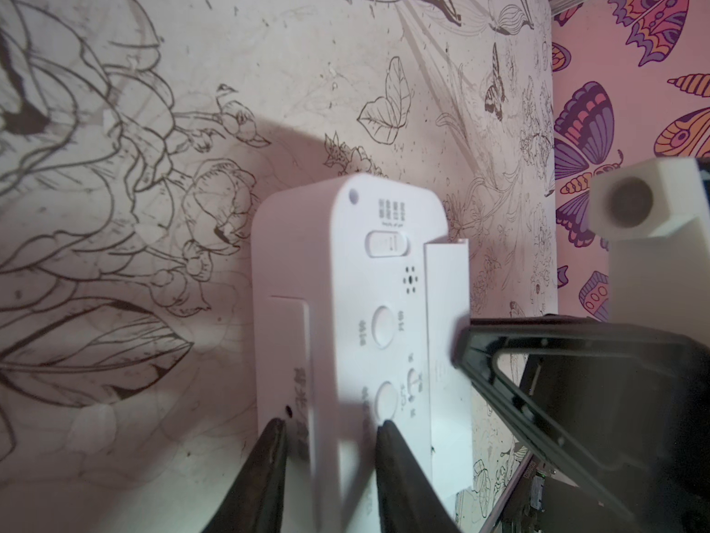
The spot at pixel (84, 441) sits 7.7 cm from the camera.
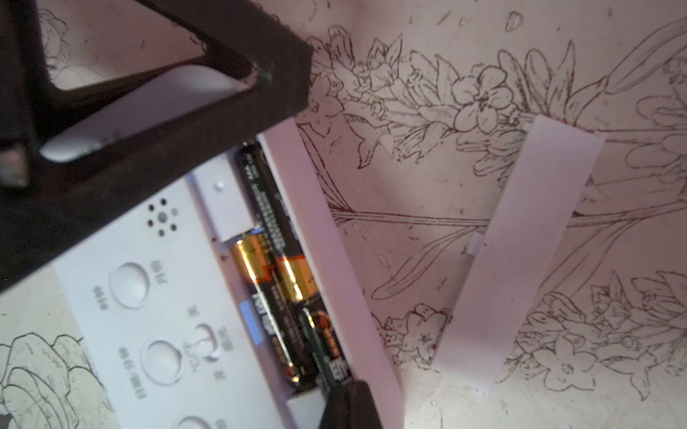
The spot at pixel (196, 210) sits 9.6 cm from the camera.
